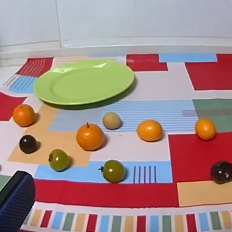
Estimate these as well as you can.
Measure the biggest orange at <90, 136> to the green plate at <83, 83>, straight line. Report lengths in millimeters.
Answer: About 224 millimeters
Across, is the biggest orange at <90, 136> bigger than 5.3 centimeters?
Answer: No
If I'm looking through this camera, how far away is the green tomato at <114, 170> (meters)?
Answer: About 0.289 meters
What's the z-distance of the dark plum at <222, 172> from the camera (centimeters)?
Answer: About 27.6 centimeters
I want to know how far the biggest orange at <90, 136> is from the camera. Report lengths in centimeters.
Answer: About 33.7 centimeters
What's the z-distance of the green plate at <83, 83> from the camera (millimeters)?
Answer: About 538 millimeters
